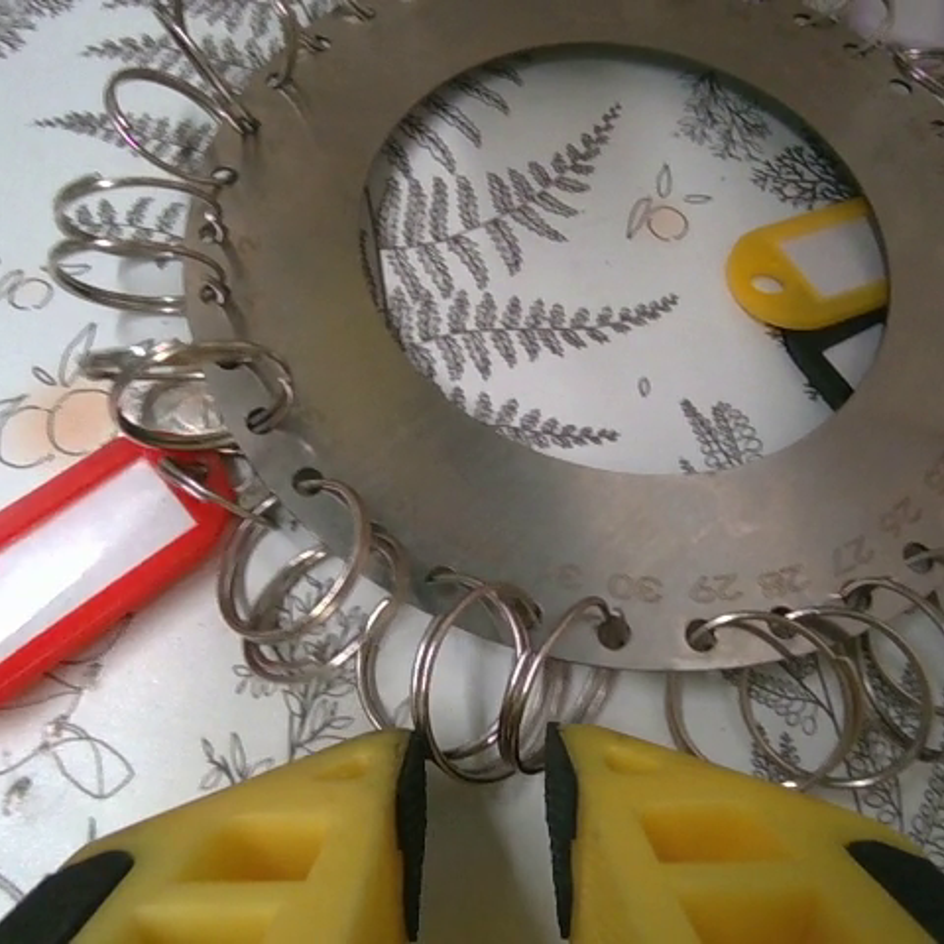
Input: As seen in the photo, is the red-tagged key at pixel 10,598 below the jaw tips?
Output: Nope
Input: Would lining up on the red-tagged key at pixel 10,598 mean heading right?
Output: Nope
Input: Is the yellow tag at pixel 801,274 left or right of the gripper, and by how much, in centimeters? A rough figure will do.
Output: Right by 5 centimeters
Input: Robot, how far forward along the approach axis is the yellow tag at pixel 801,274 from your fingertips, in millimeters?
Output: 61 millimeters
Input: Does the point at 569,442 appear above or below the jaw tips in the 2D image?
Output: Above
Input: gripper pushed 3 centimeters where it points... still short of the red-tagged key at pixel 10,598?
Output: Nope
